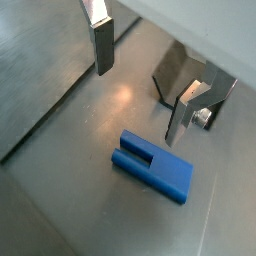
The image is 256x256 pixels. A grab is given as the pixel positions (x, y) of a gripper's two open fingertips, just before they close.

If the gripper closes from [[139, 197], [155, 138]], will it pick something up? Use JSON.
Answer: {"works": true}

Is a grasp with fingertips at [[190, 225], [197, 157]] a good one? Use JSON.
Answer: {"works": false, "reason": "slips"}

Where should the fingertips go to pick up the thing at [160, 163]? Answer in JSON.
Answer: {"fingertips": [[142, 193], [158, 144]]}

